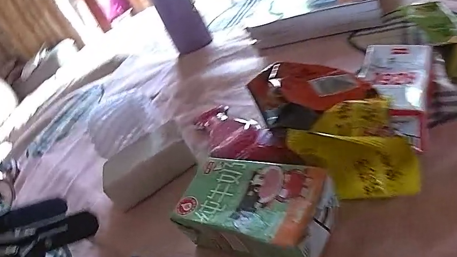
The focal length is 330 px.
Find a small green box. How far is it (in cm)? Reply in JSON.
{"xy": [274, 214], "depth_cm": 16.0}
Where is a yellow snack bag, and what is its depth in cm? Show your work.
Position in the image: (366, 168)
Edges: (308, 163), (419, 171)
Apparent size = sqrt((419 - 308)**2 + (171 - 163)**2) = 111 px
Real size ~ 5.9 cm
Distance from the camera = focal length * real size / apparent size = 330 * 5.9 / 111 = 17.5 cm
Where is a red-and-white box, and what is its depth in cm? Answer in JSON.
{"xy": [399, 71], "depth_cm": 20.4}
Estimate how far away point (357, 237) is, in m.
0.17
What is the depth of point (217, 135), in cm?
26.6
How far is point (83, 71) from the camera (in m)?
1.42
